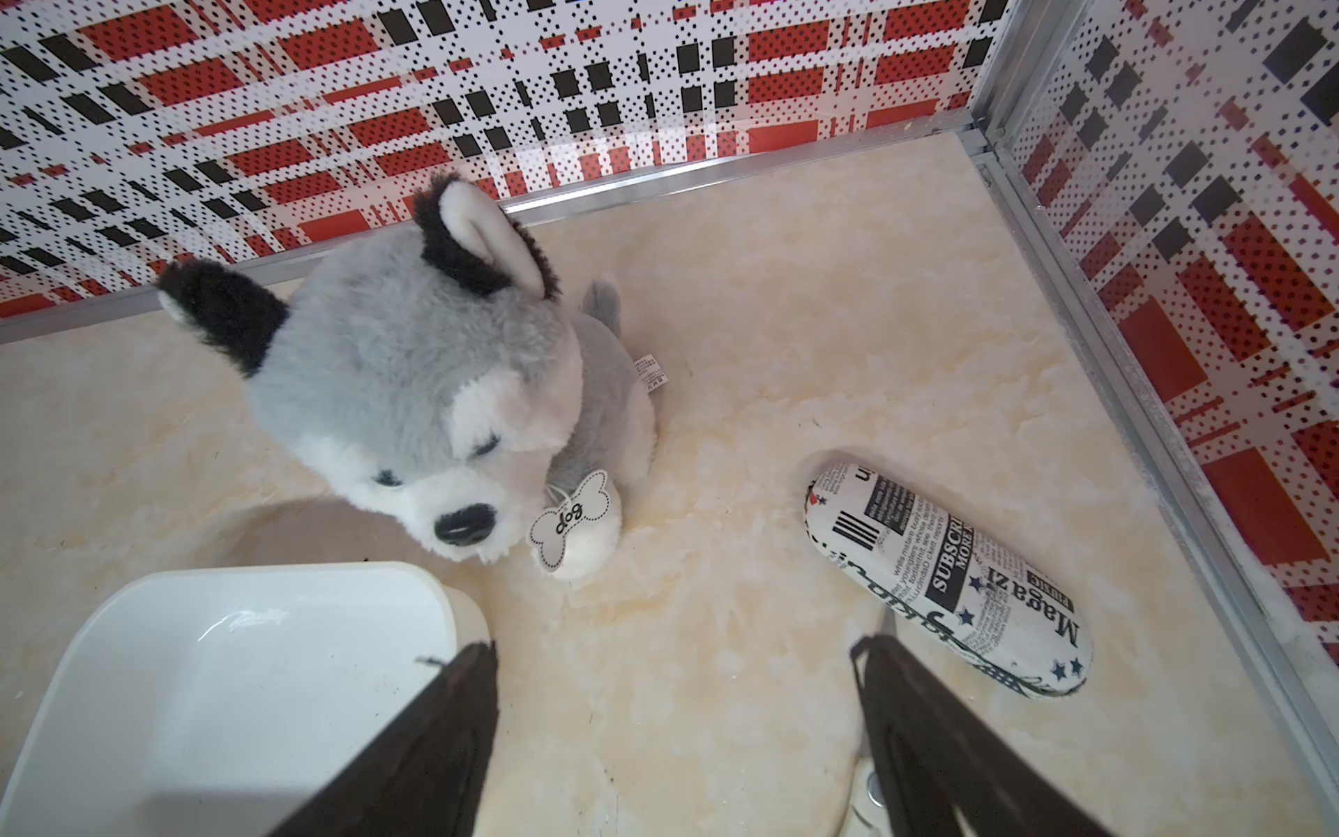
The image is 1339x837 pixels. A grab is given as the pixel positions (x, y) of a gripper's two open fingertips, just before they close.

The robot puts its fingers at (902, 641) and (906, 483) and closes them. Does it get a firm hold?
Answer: Yes

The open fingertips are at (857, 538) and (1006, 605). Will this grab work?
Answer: No

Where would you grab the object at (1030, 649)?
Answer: [[896, 639], [958, 507]]

